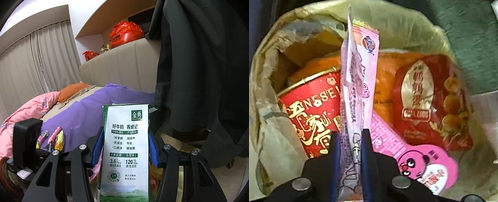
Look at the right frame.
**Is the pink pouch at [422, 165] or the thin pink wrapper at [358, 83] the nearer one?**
The thin pink wrapper.

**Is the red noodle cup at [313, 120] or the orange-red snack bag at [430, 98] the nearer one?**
The red noodle cup.

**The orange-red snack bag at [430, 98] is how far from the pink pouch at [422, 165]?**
Approx. 53 millimeters.

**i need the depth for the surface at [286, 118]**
Approx. 119 millimeters.

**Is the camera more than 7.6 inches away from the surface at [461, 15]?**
No.

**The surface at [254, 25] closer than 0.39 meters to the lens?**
Yes.

